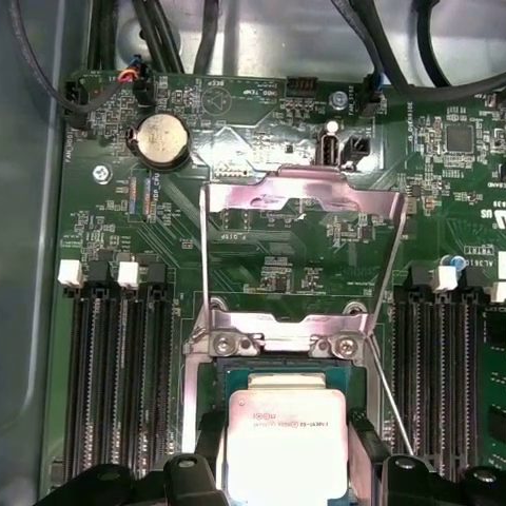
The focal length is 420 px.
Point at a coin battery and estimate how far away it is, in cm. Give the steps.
Position in the image: (161, 140)
Opposite edges: (144, 118), (179, 167)
Size in the image = sqrt((179 - 144)^2 + (167 - 118)^2) = 60 px
True size ≈ 2.3 cm
Depth = focal length * true size / size in the image = 420 * 2.3 / 60 = 16.1 cm
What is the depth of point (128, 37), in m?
0.188
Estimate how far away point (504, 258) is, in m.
0.171
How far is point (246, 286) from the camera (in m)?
0.165
